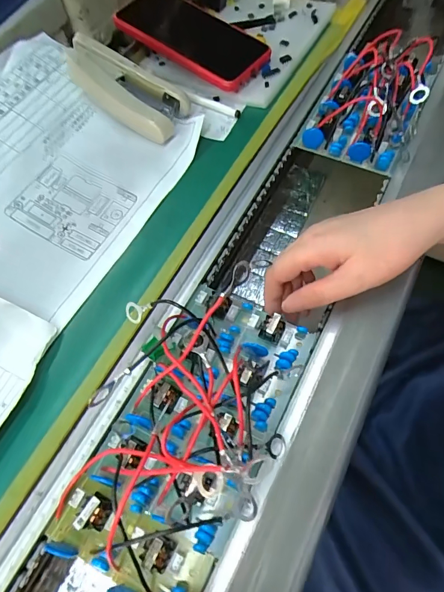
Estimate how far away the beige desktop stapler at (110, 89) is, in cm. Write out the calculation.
Endpoints: (69, 49), (186, 117)
Actual span ≈ 13.0 cm
Apparent span = √((186 − 69)² + (117 − 49)²) = 135 px
Focal length ≈ 380 px
Depth = focal length × actual span / apparent span = 380 × 13.0 / 135 = 36.6 cm
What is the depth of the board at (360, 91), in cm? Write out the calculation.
Endpoints: (400, 28), (329, 156)
Actual span ≈ 13.8 cm
Apparent span = √((400 − 329)² + (156 − 28)²) = 146 px
Depth = focal length × actual span / apparent span = 380 × 13.8 / 146 = 35.9 cm
